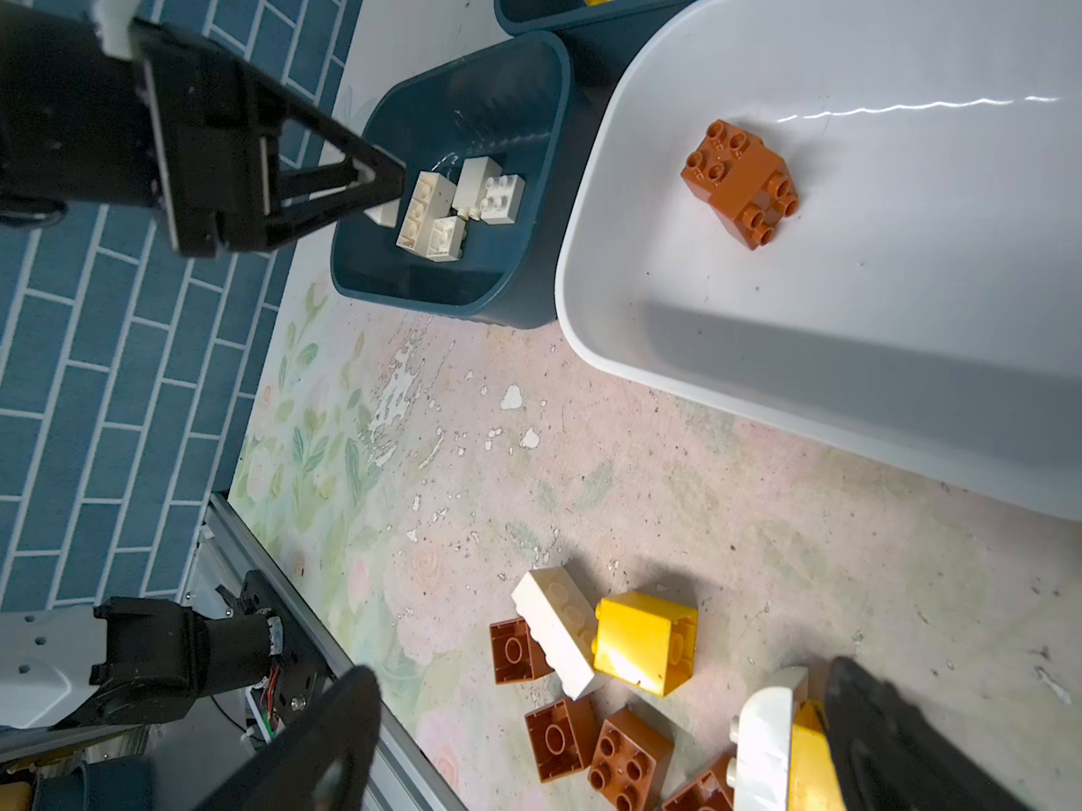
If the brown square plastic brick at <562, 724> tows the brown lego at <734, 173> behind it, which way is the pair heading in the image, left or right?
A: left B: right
A: left
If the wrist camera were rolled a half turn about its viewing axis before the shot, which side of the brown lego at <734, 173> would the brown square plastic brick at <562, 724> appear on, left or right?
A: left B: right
B: right
